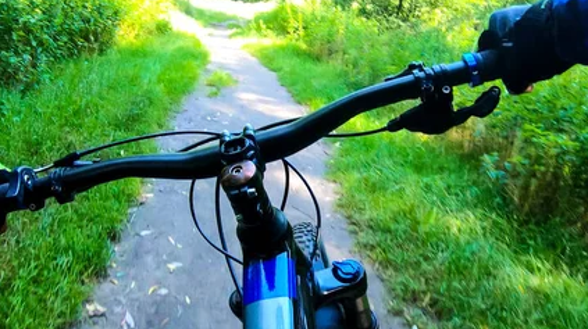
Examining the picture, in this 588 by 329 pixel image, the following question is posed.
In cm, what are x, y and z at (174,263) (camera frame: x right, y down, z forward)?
(-88, 73, 369)

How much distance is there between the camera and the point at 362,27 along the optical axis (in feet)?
37.8

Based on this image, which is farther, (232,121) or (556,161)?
(232,121)

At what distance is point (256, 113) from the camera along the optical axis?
7.80 metres

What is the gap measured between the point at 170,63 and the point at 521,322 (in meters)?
8.69

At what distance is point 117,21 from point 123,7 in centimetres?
79

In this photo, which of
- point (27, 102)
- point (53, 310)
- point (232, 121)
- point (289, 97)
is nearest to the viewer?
point (53, 310)

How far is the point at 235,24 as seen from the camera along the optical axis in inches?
959

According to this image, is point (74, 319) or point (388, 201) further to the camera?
point (388, 201)

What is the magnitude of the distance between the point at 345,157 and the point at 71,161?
14.5 ft

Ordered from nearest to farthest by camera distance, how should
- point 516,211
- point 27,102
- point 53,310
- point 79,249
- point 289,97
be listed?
1. point 53,310
2. point 79,249
3. point 516,211
4. point 27,102
5. point 289,97

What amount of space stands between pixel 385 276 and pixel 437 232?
23.8 inches

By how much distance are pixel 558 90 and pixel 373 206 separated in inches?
78.6

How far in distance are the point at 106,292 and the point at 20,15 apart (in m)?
4.97

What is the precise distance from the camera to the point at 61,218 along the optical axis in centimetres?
365

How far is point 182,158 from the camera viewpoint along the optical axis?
1213mm

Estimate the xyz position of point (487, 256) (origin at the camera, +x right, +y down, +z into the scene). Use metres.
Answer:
(1.38, 0.66, 3.39)

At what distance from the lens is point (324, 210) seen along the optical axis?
4580 millimetres

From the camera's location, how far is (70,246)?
11.2 ft

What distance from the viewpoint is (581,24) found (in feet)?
3.48

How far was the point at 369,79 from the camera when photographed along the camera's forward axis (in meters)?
8.86

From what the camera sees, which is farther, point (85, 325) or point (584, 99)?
point (584, 99)

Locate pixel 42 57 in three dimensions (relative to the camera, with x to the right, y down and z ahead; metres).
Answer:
(-3.44, -1.47, 6.86)
